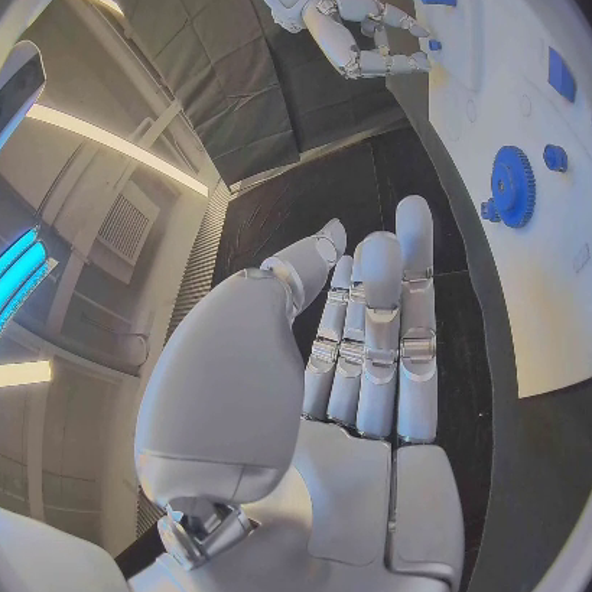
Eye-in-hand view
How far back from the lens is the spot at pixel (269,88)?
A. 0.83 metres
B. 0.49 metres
A. 0.83 metres
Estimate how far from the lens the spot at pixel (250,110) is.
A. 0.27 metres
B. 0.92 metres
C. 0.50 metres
B. 0.92 metres
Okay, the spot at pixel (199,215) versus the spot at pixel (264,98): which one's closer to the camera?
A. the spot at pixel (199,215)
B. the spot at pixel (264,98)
B. the spot at pixel (264,98)
